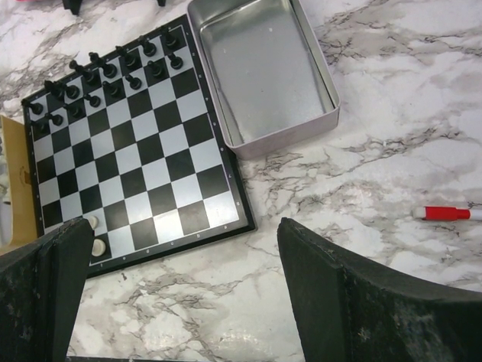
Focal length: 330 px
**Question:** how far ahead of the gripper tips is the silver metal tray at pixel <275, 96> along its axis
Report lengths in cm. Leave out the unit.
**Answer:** 23.1

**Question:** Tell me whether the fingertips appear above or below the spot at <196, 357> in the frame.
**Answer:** Above.

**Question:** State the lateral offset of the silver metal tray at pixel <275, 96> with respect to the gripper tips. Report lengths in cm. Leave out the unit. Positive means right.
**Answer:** 9.5

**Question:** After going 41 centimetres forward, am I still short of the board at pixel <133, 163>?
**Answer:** No.

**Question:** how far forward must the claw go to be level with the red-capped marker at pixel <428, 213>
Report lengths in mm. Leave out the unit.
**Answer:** 85

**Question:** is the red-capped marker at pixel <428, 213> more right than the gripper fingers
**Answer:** Yes.

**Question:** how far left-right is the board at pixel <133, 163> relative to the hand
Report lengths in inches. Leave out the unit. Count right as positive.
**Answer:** -2.7

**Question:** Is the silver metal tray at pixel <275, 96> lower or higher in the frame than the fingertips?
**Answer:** Higher.

